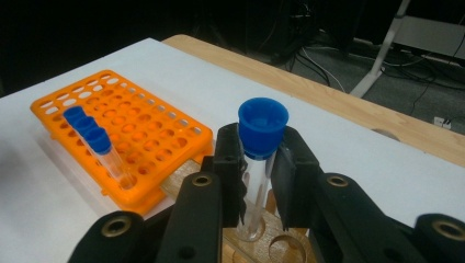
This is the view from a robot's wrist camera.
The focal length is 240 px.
If the blue cap near [263, 115] is the reference, is the blue-capped test tube near [95, 136] farther from the camera or closer?

Farther.

Relative to the blue-capped test tube near [95, 136], is the blue cap near [263, 115] on the left or the right in the image?

Right.

With the gripper fingers opening to 3 cm, is the blue-capped test tube near [95, 136] narrow enough to fit between them? True or false?

True.

width of the blue cap near [263, 115] more than 3 cm? True or false?

False.

